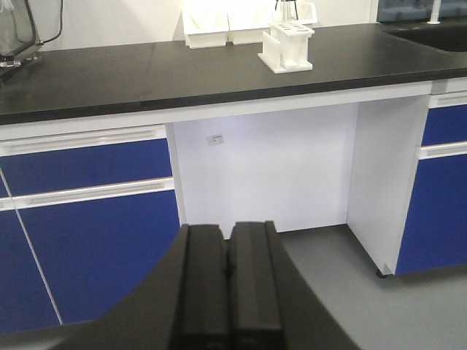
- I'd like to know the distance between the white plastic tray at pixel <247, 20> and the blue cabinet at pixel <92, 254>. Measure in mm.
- ~1059 millimeters
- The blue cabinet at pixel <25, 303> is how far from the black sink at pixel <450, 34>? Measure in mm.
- Roughly 1707 millimeters.
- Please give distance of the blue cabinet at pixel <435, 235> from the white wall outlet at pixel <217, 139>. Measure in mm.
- Close to 765 millimeters.
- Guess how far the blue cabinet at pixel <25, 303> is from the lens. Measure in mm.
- Maybe 1024 millimeters.
